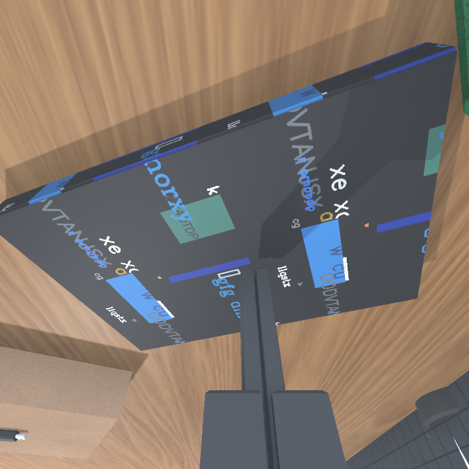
1. Looking down the gripper's axis, how far ahead of the tips is point column 167, row 358?
Roughly 3.0 cm ahead of the tips.
2. From the jaws, how far left or right is the box @ column 58, row 403?
14.5 cm left or so.
3. Quick one: is point column 2, row 353 leftward of the tool tip? Write 1 for yes and 0 for no.
1
4. how far is point column 167, row 358 off the gripper centerline, left or right?
My estimate is 6.6 cm left.
5. tool tip to the book @ column 255, row 203, distance please
The fingertips are 3.7 cm from the book @ column 255, row 203.
6. can u tell if point column 154, row 288 is left or right of gripper
From what I can see, left.
7. how far is point column 154, row 288 in front of gripper along the direction its pointing
Approx. 1.3 cm.
